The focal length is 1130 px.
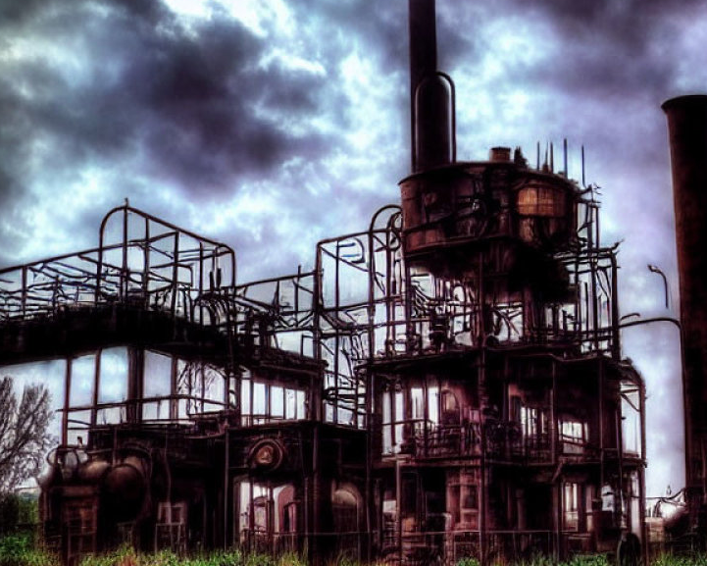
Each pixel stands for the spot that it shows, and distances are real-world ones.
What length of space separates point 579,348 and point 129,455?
438 inches

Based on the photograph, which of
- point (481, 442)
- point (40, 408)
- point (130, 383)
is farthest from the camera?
point (40, 408)

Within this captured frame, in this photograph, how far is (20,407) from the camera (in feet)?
133

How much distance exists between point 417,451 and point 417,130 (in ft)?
34.1

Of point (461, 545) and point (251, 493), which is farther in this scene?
point (251, 493)

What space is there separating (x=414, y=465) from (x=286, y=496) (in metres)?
7.22

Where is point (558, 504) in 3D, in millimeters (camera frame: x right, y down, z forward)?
(4813, 5202, 26615)

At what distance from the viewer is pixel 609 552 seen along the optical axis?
2508cm

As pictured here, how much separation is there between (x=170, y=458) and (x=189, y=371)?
446cm

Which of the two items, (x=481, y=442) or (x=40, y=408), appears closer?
(x=481, y=442)

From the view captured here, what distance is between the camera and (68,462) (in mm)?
28049

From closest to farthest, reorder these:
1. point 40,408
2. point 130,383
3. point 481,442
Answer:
point 481,442
point 130,383
point 40,408

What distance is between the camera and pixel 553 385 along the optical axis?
1022 inches

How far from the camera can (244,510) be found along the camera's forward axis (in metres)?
33.2

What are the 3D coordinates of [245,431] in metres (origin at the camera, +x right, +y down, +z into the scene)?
(-2.67, 3.67, 28.37)

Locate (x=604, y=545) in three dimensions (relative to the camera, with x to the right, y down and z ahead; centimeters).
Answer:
(573, 599, 2586)

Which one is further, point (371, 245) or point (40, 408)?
point (40, 408)

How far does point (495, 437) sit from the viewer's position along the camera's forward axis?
26183 mm

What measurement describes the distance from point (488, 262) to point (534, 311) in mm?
2383

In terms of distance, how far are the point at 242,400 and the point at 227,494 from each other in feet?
19.8

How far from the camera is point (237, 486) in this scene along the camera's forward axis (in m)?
30.1

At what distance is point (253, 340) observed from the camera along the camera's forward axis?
31399 mm

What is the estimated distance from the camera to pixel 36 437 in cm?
4034
